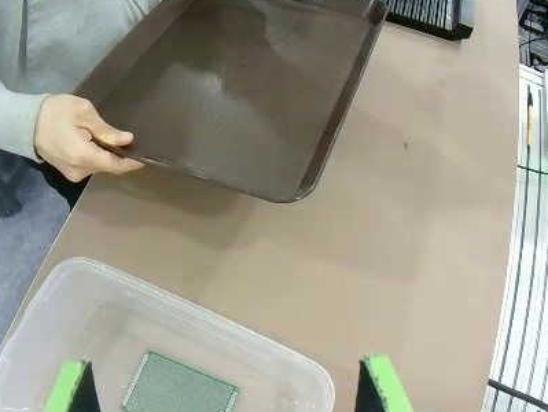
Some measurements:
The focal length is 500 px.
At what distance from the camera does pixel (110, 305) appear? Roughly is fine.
58cm
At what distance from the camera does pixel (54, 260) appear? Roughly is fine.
60cm
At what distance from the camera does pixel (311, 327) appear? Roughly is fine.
58cm
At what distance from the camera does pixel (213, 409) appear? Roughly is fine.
53cm
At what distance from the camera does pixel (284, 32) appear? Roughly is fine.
64cm
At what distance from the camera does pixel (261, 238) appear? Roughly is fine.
63cm
